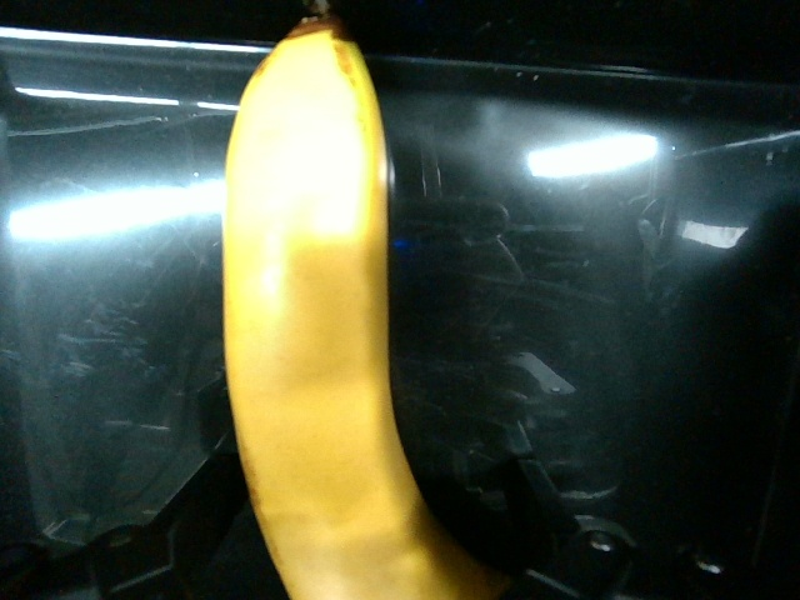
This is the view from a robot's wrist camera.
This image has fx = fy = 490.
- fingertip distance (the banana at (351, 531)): 61 mm
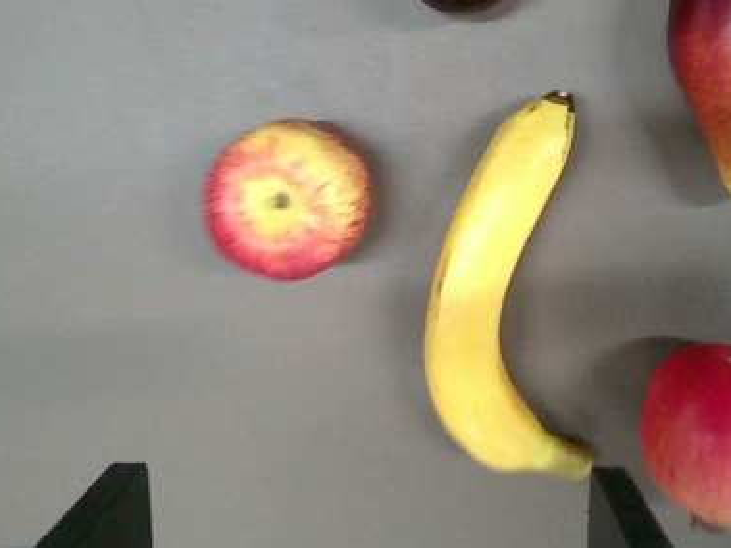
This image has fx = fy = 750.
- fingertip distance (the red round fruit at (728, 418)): 207 mm
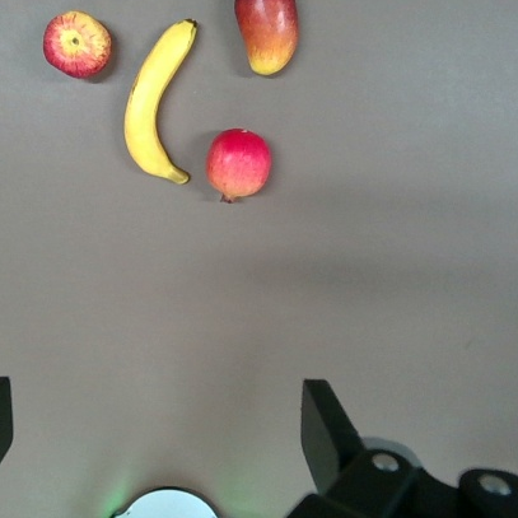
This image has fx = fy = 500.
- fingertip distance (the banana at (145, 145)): 450 mm
